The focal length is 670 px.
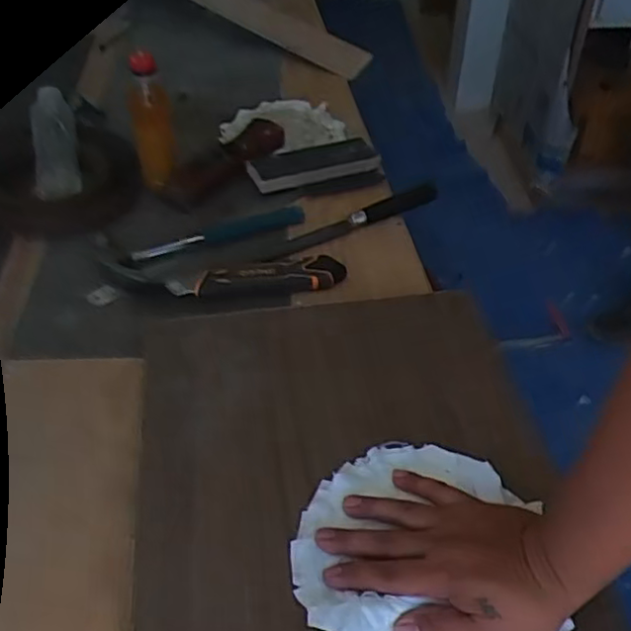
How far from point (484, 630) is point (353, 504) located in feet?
0.430

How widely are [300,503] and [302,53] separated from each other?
0.903 meters

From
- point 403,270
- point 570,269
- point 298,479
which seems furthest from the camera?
point 570,269

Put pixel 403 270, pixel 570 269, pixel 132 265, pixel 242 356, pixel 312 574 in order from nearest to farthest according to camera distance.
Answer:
pixel 312 574 < pixel 242 356 < pixel 132 265 < pixel 403 270 < pixel 570 269

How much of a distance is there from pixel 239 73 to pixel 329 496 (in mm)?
870

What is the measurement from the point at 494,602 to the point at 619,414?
0.150 m

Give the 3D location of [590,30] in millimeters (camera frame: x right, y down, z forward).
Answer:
(658, -681, 1595)

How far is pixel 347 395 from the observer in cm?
60.8

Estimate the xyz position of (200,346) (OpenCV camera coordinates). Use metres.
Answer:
(-0.113, 0.031, 0.655)

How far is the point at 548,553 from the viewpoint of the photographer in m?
0.421

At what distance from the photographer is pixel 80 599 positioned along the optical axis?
497 millimetres

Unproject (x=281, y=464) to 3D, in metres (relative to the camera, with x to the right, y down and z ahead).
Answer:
(-0.029, 0.126, 0.563)

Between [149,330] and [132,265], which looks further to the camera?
[132,265]

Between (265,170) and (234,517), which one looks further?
(265,170)

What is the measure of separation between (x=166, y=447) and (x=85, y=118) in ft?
2.094

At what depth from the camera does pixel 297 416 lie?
599 mm

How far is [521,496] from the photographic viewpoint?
52.2cm

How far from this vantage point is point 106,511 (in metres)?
0.549

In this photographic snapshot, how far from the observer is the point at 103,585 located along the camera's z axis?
50.5 centimetres

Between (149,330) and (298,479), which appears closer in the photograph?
(298,479)

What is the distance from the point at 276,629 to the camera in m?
0.454

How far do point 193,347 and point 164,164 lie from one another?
318mm

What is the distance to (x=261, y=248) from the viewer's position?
0.812 meters
